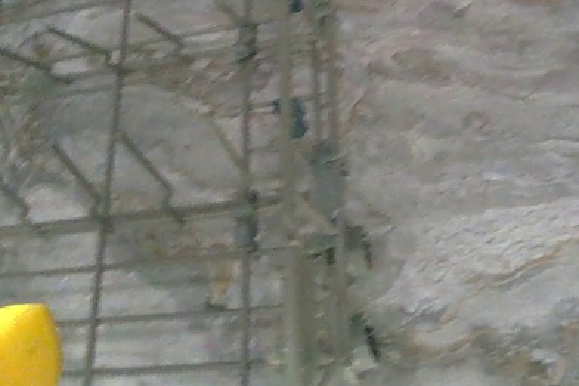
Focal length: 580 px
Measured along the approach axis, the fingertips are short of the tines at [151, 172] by 25.9 centimeters.
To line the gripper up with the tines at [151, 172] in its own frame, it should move 12.1 centimeters to the left and 12.9 centimeters down.
